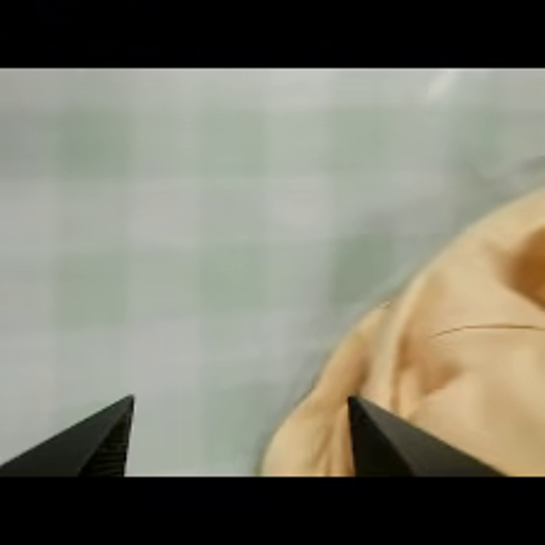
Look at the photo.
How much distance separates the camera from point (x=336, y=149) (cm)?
36.4 cm
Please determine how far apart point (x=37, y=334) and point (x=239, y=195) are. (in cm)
14.5 cm
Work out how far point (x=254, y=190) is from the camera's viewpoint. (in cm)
34.8 cm
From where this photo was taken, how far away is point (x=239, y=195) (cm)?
34.6 cm
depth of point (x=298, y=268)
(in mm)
344 mm
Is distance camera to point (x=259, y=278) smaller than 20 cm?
no
